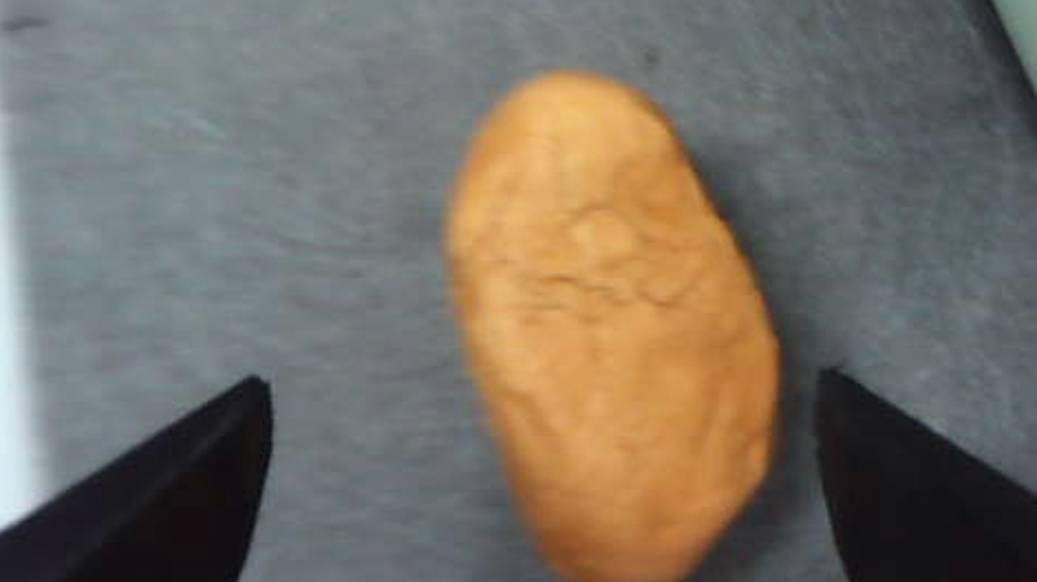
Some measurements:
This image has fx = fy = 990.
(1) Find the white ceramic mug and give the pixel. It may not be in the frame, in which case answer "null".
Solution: null
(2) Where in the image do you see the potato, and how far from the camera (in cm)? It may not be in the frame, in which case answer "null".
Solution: (614, 322), 16.0 cm
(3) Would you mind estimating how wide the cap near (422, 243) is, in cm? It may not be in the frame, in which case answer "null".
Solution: null
